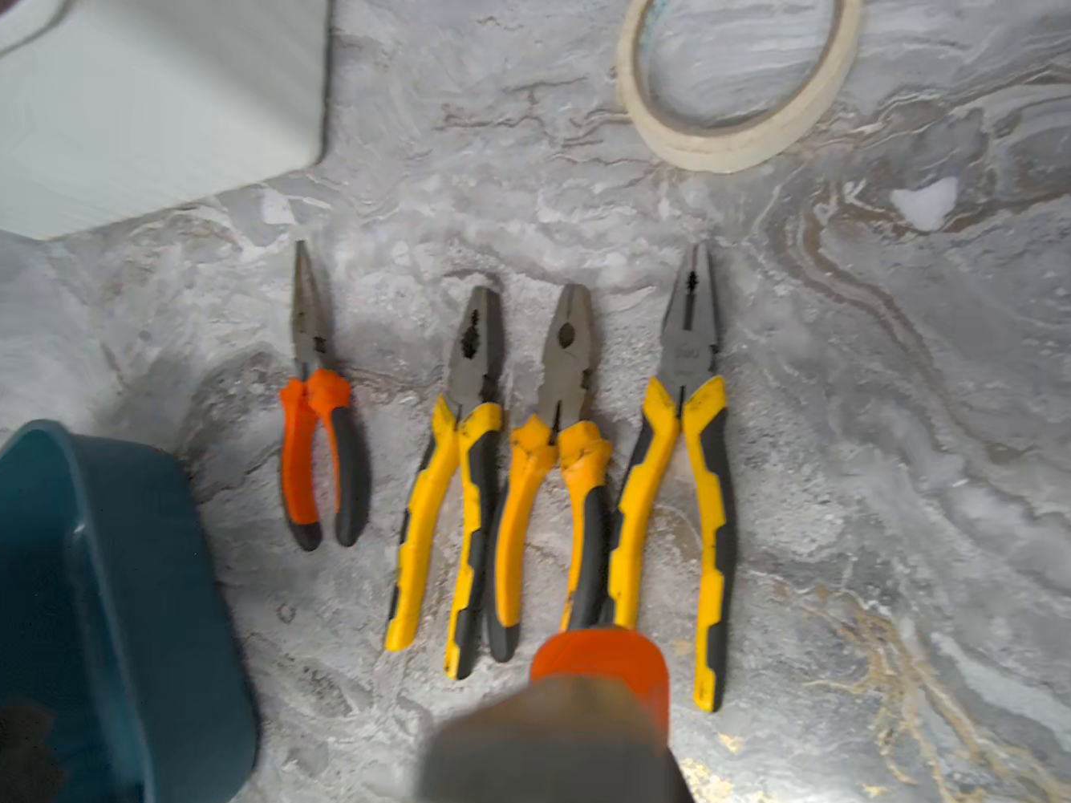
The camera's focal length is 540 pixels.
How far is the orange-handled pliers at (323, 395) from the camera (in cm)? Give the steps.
Physical span ≈ 4.0 cm
Endpoints: (280, 398), (349, 394)
Apparent span = √((349 − 280)² + (398 − 394)²) = 69 px
Depth = focal length × physical span ÷ apparent span = 540 × 4.0 ÷ 69 = 31.3 cm
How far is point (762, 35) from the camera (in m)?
0.23
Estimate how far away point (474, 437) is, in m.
0.26
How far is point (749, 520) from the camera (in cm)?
22.5
